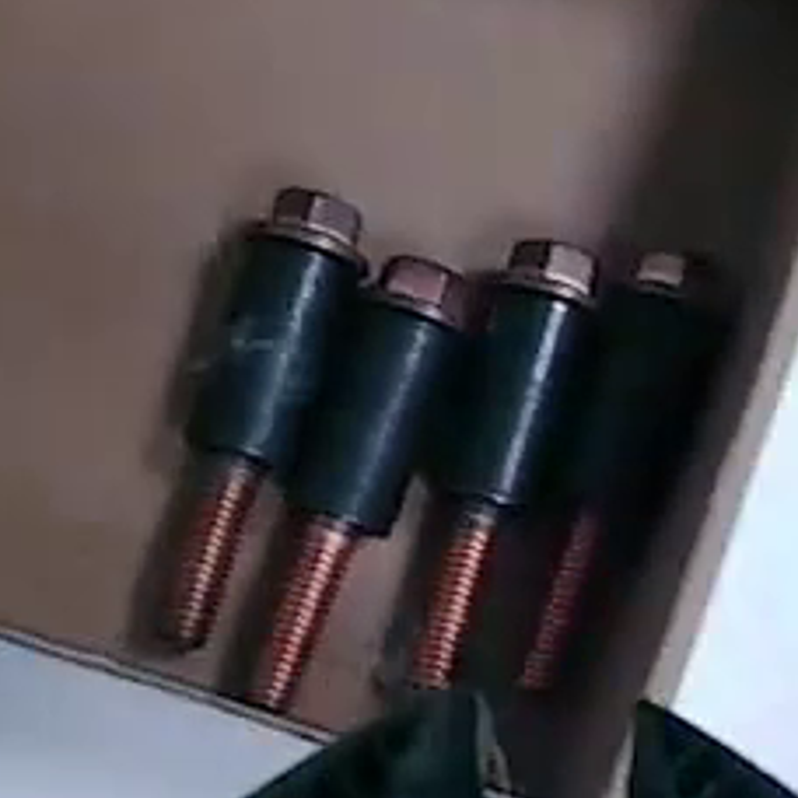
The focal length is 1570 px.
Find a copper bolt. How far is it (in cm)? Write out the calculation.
Location: (222, 495)
Edge pixels: (176, 646), (233, 459)
Apparent size = √((233 - 176)² + (646 - 459)²) = 195 px
Real size ≈ 3.1 cm
Depth = focal length × real size / apparent size = 1570 × 3.1 / 195 = 25.0 cm
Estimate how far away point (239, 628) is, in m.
0.258
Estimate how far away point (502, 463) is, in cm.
24.9
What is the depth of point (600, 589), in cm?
25.4
